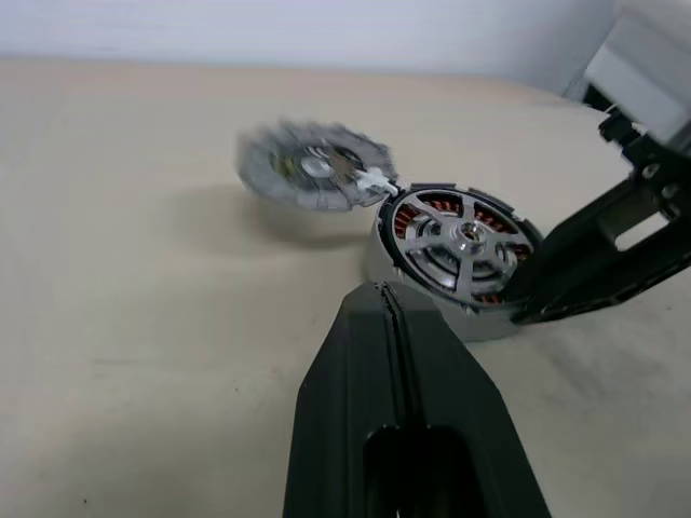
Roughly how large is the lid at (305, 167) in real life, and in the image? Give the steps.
Actual span: about 8.7 cm
Edge pixels: (239, 167), (392, 167)
Span in the image = 392 - 239 = 153 px
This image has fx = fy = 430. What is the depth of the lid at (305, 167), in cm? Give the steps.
Distance = focal length * actual span / span in the image = 430 * 8.7 / 153 = 24.5 cm
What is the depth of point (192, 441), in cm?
14.1
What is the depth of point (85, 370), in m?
0.16
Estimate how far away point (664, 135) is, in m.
0.12
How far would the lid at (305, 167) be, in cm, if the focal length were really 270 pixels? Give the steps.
Distance = focal length * actual span / span in the image = 270 * 8.7 / 153 = 15.4 cm
